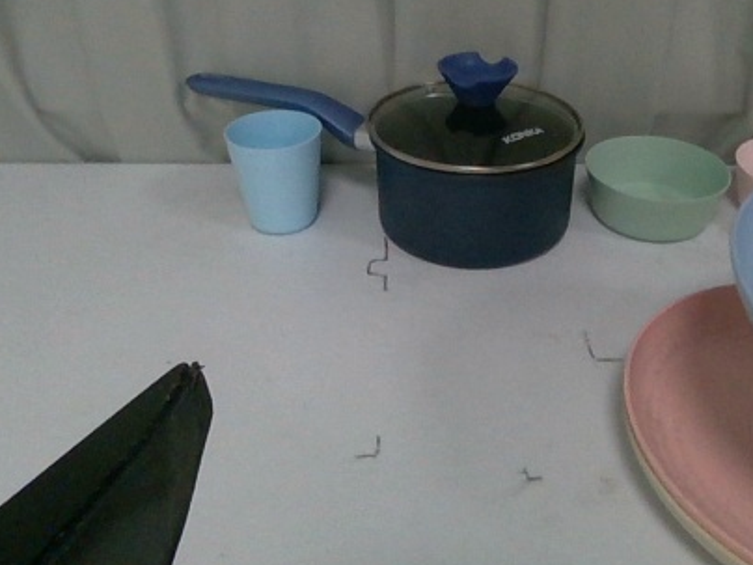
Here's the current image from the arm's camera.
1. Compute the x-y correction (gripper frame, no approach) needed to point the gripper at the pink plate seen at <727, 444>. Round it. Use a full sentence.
In gripper coordinates, pointing the fingers straight at the pink plate seen at <727, 444> calls for a shift of 16 cm to the right and 24 cm down.
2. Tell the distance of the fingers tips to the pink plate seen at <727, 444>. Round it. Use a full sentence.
Measured at the fingertips, my distance to the pink plate seen at <727, 444> is 36 cm.
